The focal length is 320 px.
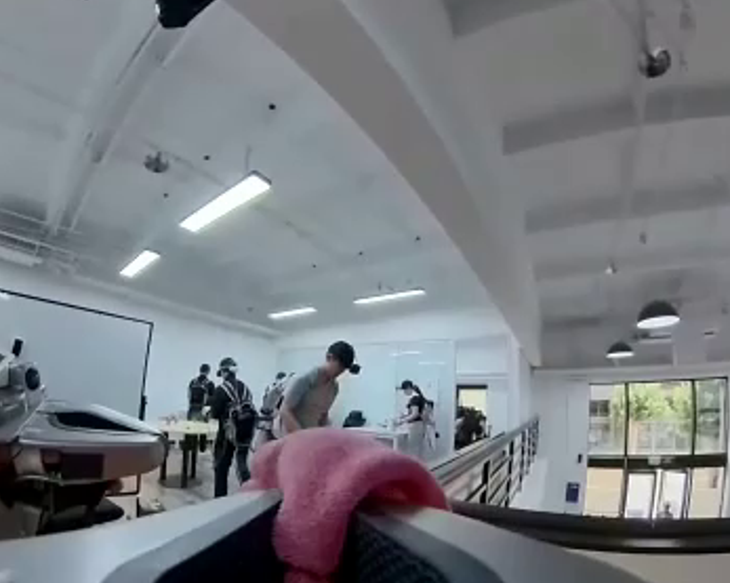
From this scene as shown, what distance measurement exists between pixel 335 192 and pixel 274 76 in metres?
1.682

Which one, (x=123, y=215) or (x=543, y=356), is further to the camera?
(x=543, y=356)

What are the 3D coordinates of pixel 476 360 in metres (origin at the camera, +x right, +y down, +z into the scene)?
(1.860, 1.103, 5.112)

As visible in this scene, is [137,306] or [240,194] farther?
[137,306]

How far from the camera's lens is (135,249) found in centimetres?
476.9

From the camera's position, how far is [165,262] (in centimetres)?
514.2

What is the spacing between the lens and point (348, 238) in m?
5.008

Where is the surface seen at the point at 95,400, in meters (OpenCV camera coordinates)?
(-1.888, 0.723, 1.669)

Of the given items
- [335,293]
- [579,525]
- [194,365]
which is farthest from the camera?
[335,293]

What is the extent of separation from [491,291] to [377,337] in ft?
10.843

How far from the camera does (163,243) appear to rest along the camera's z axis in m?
4.752

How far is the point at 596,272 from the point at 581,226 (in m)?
1.337

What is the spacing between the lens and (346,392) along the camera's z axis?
563.2 centimetres

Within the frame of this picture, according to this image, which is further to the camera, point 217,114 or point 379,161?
point 379,161

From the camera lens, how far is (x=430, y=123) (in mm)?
1082

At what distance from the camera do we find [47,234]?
347.6 centimetres

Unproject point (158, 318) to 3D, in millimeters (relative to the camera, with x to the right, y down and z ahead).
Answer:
(-3647, 400, 4924)

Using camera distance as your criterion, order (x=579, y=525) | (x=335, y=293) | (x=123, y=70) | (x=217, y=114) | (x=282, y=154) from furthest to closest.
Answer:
(x=335, y=293) > (x=282, y=154) > (x=217, y=114) > (x=123, y=70) > (x=579, y=525)

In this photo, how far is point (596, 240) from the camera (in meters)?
4.149

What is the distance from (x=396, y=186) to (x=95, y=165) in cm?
336.4

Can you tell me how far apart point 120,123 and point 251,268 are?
3789 mm

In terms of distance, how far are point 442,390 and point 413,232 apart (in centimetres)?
254.3

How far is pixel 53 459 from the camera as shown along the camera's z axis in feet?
0.392
